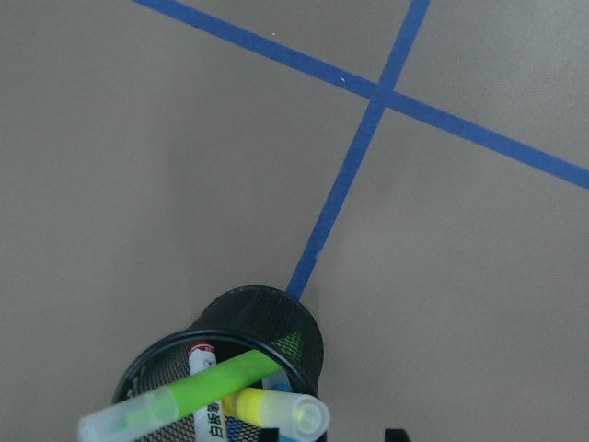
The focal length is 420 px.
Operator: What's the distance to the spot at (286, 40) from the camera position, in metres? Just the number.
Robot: 0.255
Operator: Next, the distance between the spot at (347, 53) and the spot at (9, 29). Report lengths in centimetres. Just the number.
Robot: 21.6
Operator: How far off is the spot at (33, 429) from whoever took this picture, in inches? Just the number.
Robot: 11.2
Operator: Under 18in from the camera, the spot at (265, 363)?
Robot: yep
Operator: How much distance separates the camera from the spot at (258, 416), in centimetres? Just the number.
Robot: 17.9
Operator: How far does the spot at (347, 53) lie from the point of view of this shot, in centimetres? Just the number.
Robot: 25.2
